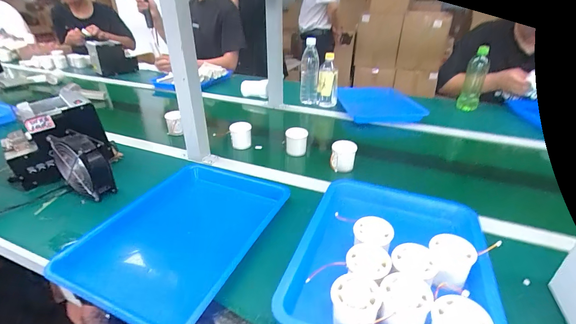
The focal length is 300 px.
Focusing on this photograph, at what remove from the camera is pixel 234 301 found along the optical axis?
16.17 inches

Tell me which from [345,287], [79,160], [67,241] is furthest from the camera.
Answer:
[79,160]

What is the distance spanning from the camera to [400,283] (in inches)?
14.61

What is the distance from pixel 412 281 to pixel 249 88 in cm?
95.5

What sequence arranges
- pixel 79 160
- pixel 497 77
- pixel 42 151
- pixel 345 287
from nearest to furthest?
pixel 345 287, pixel 79 160, pixel 42 151, pixel 497 77

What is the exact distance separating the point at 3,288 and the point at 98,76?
112.5 cm

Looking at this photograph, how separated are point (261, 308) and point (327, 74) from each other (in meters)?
0.833

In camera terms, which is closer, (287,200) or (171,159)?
(287,200)

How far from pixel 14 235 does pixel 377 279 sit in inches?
23.56

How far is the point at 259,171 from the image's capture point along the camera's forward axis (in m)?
0.719

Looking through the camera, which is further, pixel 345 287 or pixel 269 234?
pixel 269 234

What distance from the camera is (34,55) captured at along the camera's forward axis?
1.716 metres

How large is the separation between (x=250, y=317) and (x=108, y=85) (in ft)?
4.511

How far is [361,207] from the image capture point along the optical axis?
57.5 cm

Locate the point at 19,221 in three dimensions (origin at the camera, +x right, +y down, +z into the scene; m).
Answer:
(-0.489, 0.107, 0.550)

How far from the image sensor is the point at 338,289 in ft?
1.203

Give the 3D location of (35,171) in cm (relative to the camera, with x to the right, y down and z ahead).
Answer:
(-52.5, 1.9, 62.9)

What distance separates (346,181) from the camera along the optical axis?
61.6cm

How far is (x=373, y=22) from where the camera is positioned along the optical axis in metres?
2.396

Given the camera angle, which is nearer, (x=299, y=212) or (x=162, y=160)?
(x=299, y=212)

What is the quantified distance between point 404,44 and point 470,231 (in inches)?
87.54

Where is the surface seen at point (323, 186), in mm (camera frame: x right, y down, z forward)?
(79, 54, 676)

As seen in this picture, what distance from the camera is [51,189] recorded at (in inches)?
24.73
